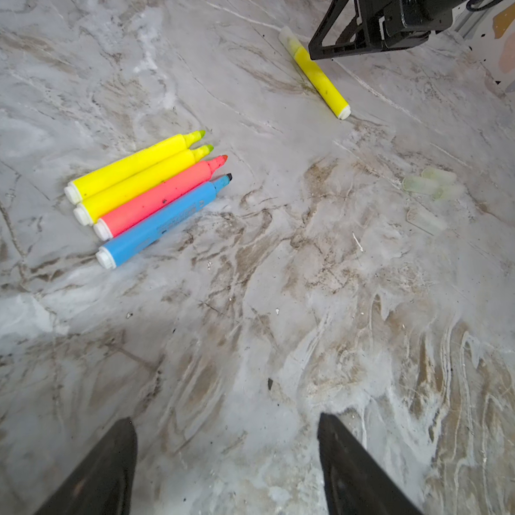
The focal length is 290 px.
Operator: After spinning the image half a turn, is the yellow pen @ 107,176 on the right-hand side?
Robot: yes
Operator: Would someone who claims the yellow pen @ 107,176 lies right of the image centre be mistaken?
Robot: yes
